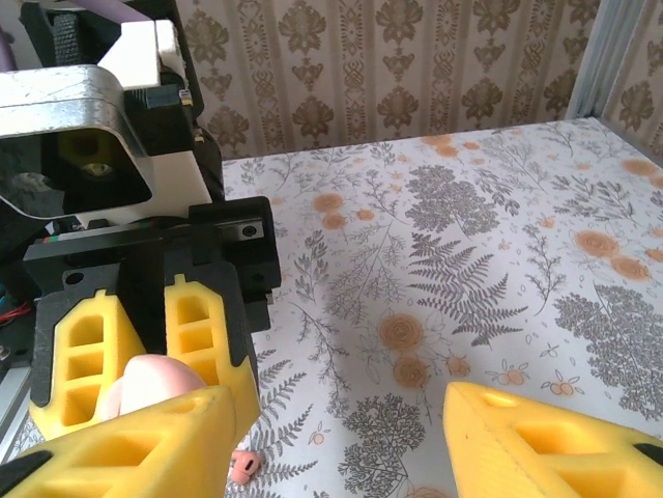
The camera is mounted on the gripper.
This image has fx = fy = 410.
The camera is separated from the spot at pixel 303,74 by 62.5 centimeters.
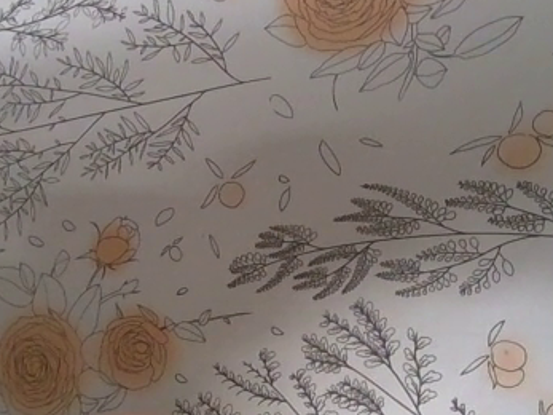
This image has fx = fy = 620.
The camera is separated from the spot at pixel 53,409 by 21.8 centimeters.
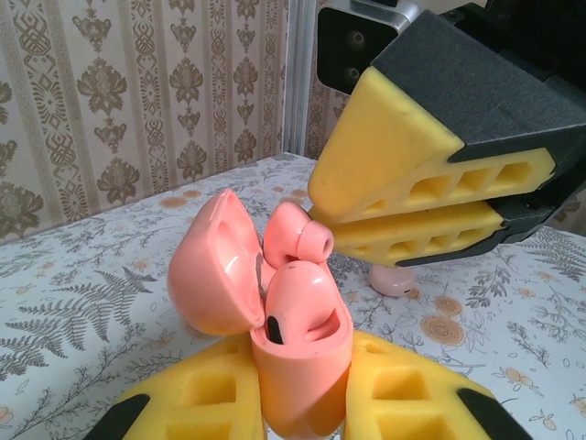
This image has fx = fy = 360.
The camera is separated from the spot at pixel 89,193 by 51.3 centimeters.
